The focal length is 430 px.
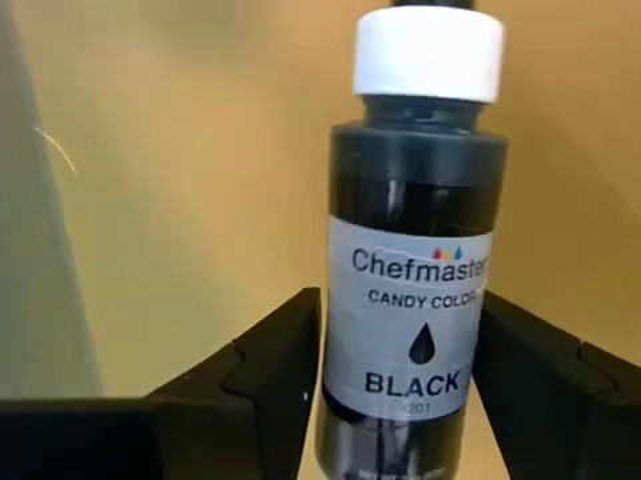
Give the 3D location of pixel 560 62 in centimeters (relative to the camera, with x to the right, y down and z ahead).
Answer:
(5.2, -3.8, 8.9)

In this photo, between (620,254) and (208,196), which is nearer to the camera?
(620,254)

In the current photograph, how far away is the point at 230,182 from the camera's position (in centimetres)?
15.8

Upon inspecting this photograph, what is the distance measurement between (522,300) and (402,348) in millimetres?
44

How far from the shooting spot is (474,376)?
3.69 inches

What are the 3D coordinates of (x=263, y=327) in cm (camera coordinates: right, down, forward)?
(-1.1, 1.7, 8.4)

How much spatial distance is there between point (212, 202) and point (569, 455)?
0.138m

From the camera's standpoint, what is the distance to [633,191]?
0.281 ft

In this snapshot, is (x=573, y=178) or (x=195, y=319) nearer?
(x=573, y=178)

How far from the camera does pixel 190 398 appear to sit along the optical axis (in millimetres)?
60

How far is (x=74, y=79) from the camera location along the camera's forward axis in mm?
202

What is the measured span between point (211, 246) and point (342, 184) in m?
0.103

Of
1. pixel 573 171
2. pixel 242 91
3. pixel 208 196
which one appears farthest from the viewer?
pixel 208 196

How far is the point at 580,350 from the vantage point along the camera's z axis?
0.220ft

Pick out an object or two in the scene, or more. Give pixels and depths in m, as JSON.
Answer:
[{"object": "black Chefmaster candy-colour bottle", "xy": [410, 267], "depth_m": 0.076}]

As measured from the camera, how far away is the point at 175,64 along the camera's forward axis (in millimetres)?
161

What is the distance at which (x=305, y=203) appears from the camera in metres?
0.139

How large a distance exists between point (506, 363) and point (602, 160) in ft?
0.160
